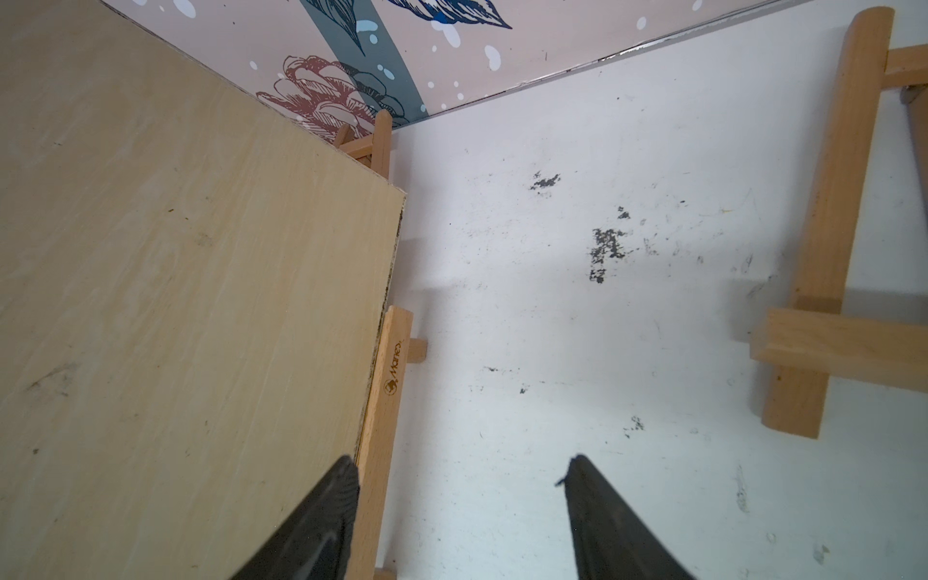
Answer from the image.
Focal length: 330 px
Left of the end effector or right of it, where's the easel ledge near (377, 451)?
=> Should be left.
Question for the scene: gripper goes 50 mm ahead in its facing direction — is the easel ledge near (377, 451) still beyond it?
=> Yep.
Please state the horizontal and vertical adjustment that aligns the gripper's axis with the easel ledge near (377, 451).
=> It's 59 mm left and 108 mm down.
